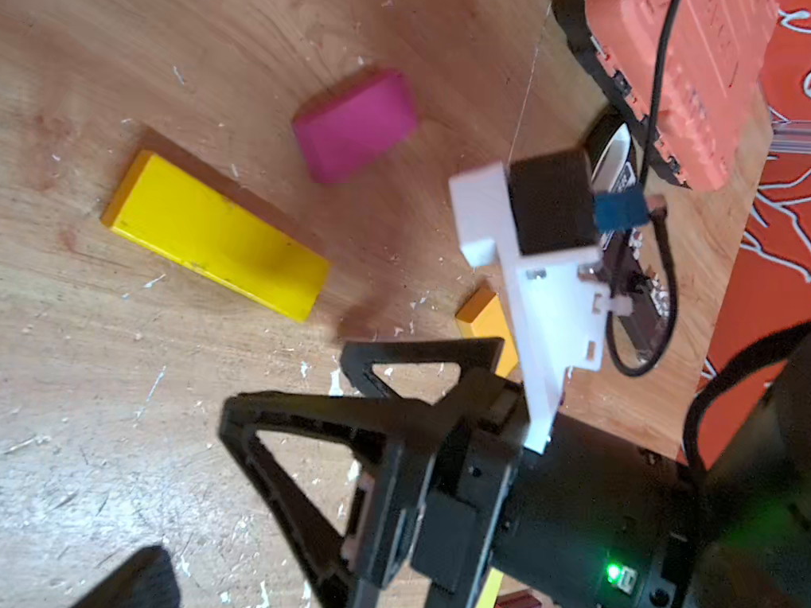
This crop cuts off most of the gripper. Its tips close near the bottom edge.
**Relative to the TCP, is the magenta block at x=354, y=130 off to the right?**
Nope

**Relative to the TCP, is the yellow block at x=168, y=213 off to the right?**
Nope

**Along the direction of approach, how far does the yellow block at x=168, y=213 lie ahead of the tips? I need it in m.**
Roughly 0.123 m

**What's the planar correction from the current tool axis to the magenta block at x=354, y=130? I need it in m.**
0.037 m to the left, then 0.030 m up

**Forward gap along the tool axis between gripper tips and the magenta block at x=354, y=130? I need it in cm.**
Roughly 18.7 cm

